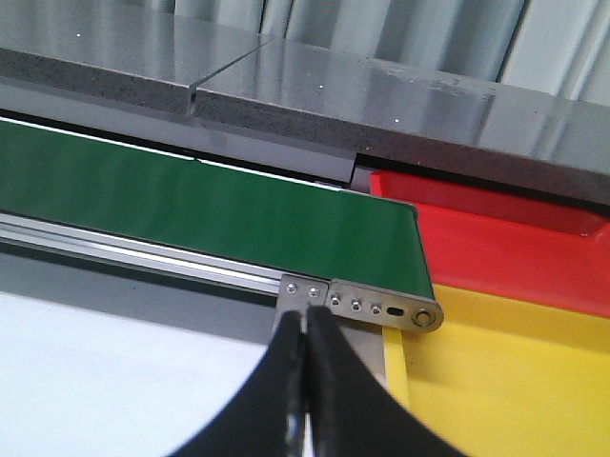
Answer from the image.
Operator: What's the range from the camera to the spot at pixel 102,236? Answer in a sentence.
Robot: It's about 12.8in away.
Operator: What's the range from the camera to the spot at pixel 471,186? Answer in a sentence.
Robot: It's about 24.5in away.
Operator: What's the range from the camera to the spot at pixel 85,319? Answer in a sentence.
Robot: It's about 13.7in away.
